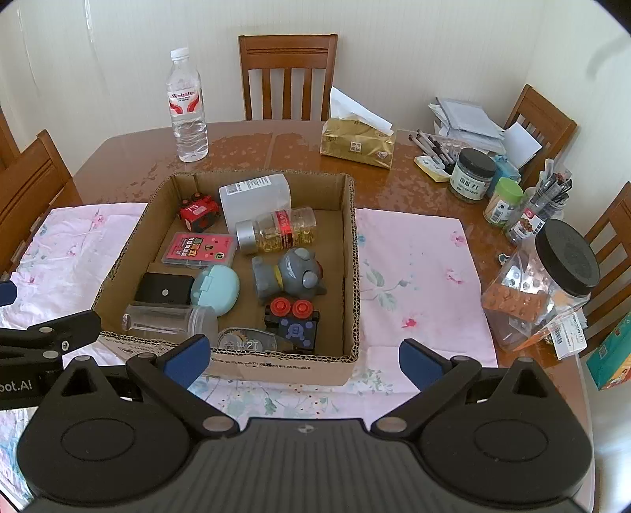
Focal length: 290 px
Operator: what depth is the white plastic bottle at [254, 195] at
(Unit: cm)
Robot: 33.2 cm from the camera.
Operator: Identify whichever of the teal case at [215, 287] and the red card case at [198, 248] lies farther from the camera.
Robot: I'd go with the red card case.
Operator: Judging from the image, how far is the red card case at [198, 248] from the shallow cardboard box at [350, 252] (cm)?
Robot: About 18.1 cm, straight-line.
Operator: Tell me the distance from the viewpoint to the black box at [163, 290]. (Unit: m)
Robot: Maybe 0.303 m.
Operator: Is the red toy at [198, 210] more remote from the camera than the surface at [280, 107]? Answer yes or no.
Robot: no
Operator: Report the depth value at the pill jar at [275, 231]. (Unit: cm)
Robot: Somewhere near 32.4 cm.
